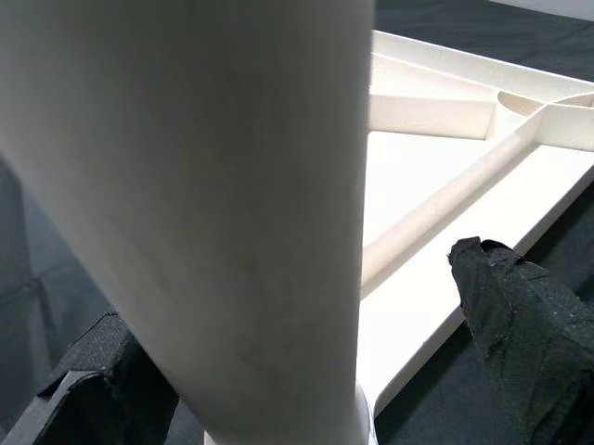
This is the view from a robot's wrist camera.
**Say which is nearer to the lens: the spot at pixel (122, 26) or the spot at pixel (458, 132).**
spot at pixel (122, 26)

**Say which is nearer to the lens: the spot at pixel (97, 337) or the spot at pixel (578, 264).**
spot at pixel (97, 337)

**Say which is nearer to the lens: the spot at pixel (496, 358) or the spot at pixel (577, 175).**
spot at pixel (496, 358)

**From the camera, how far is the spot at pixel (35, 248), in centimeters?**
27.6

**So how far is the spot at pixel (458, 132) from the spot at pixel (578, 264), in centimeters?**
14.3

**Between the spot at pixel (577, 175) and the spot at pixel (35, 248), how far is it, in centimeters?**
38.2

